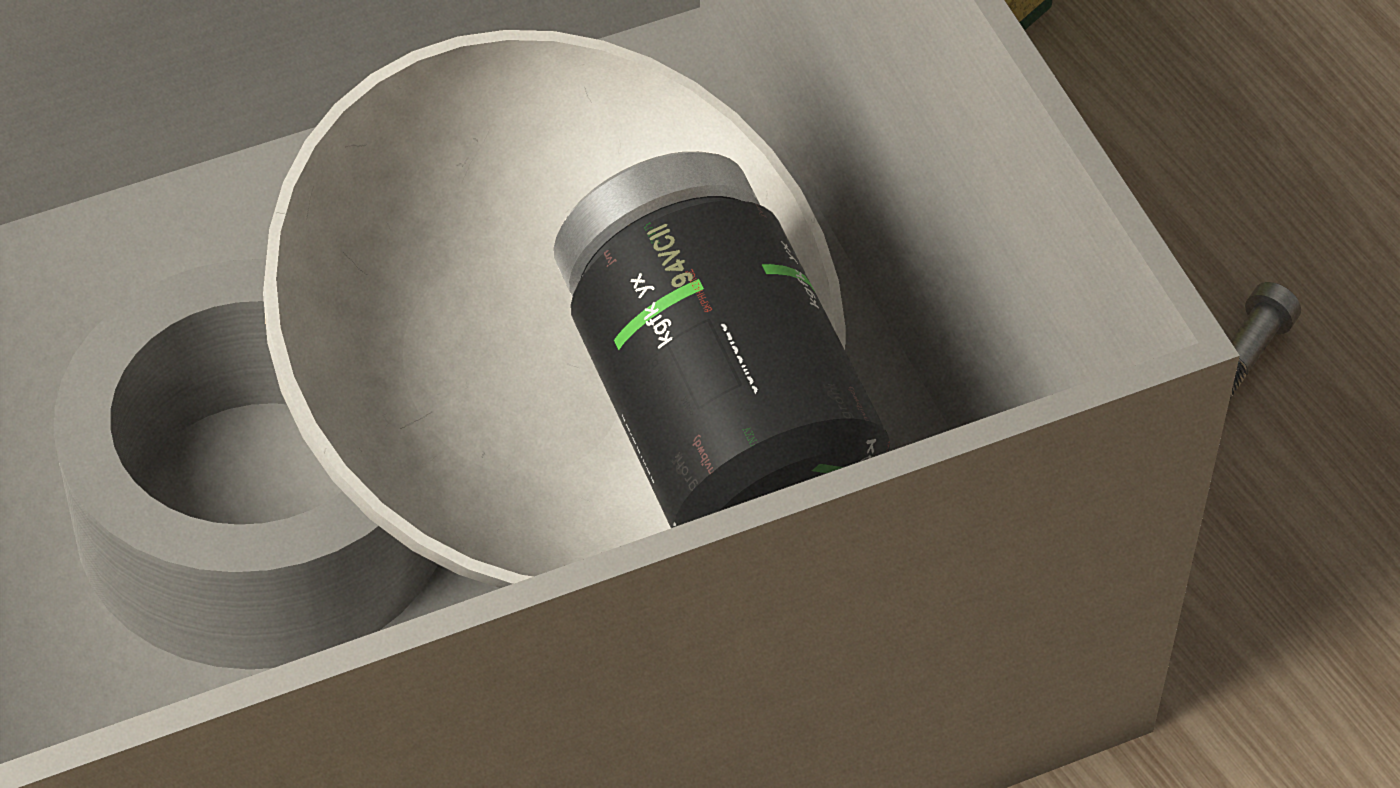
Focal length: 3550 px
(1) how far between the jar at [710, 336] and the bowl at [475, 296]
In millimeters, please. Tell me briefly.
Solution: They're about 111 mm apart.
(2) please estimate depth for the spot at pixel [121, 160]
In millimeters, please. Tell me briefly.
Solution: The camera is 1071 mm from the spot at pixel [121, 160].
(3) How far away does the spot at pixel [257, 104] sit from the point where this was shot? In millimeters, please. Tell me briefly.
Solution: Around 1077 mm.
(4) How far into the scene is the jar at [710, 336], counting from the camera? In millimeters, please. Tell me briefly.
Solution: 890 mm, roughly.
